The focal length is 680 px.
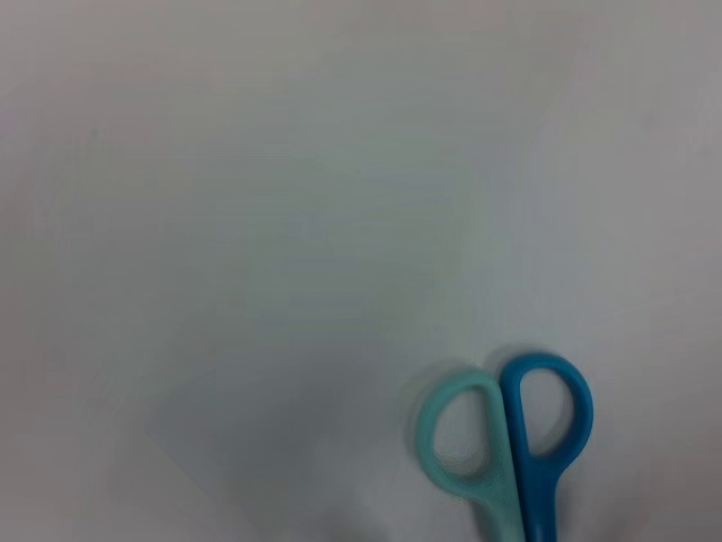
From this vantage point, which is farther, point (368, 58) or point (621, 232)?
point (621, 232)

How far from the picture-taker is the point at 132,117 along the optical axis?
0.166 meters

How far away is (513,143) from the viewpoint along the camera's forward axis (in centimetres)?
18.8

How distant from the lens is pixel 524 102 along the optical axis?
0.614 feet

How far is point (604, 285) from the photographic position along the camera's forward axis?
7.77 inches

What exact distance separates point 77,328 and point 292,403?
5.6 cm

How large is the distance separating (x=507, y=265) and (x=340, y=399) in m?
0.059

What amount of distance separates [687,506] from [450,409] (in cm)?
8.4

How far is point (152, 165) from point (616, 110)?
0.415 ft

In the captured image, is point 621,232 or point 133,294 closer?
point 133,294

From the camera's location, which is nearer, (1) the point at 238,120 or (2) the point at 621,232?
(1) the point at 238,120

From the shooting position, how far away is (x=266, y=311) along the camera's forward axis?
6.96 inches

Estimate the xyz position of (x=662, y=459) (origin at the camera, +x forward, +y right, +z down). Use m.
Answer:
(0.207, 0.088, 0.056)

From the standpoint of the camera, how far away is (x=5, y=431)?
0.166m

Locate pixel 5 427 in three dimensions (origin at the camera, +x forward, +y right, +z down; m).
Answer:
(0.165, -0.087, 0.037)

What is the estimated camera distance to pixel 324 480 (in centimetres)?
18.4

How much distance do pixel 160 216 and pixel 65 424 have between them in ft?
0.183

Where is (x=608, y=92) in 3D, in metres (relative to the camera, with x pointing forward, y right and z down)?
(0.192, 0.067, -0.050)

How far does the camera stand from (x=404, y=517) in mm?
190

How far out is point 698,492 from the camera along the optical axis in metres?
0.211

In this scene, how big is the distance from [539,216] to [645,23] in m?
0.062
